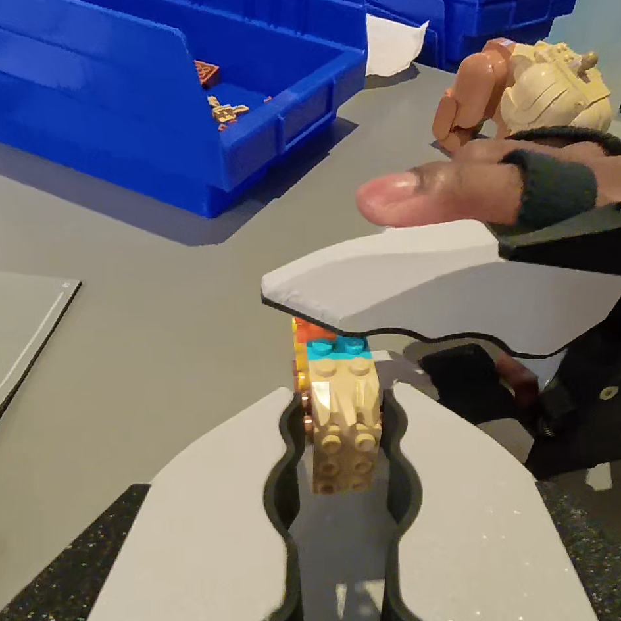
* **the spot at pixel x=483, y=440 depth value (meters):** 0.100
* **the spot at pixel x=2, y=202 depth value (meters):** 0.359
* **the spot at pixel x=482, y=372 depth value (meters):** 0.180
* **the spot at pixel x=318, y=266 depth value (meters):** 0.130
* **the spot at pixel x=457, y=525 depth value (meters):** 0.078
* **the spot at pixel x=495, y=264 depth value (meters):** 0.127
